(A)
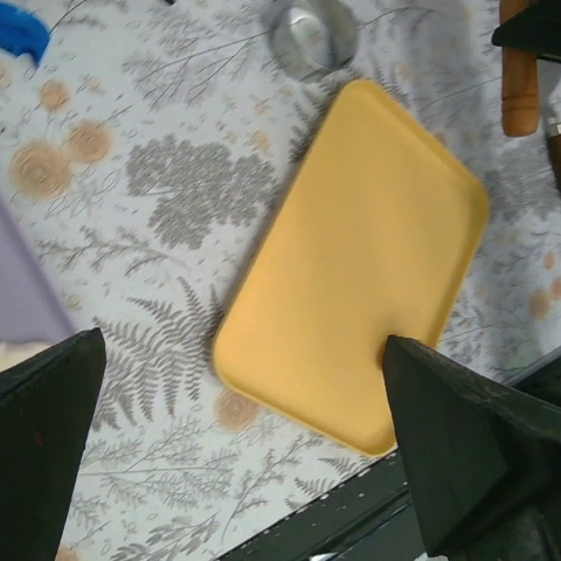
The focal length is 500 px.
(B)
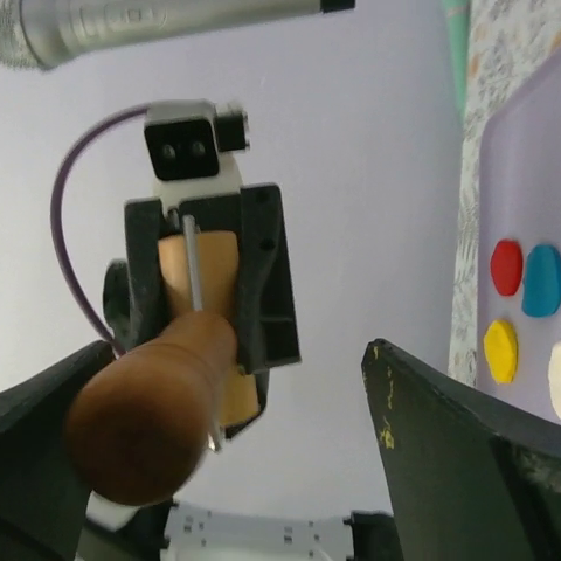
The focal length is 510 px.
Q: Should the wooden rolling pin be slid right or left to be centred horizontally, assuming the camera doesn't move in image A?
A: left
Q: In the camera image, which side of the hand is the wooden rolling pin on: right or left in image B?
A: left
